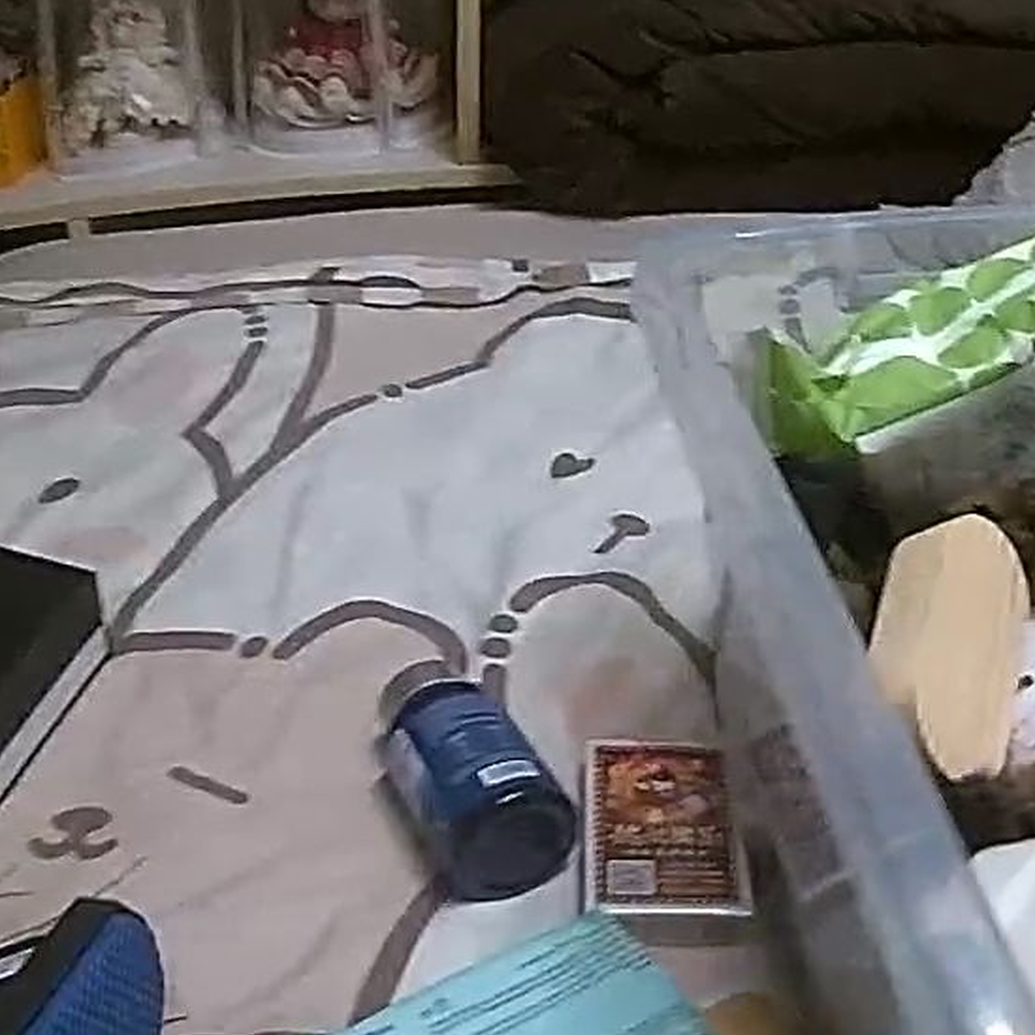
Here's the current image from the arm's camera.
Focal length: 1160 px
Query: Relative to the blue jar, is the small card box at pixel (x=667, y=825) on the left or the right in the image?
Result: right
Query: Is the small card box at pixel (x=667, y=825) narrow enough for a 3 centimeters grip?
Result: no
